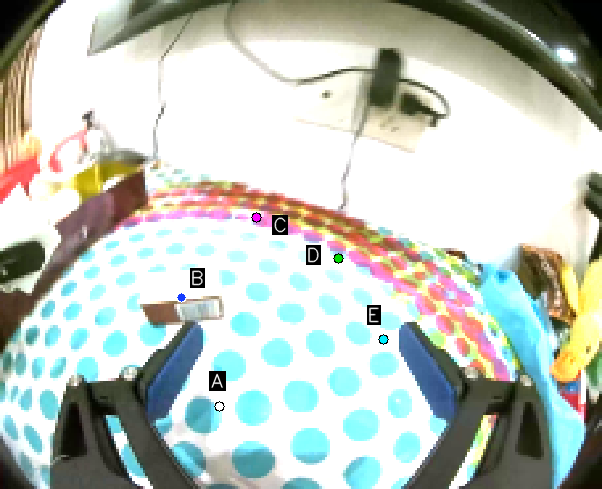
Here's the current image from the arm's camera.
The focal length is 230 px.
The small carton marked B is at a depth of 5.5 inches.
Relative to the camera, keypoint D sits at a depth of 9.7 inches.
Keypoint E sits 6.7 inches from the camera.
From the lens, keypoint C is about 11.2 inches away.
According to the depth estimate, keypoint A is 4.5 inches from the camera.
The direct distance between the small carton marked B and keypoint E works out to 6.2 inches.
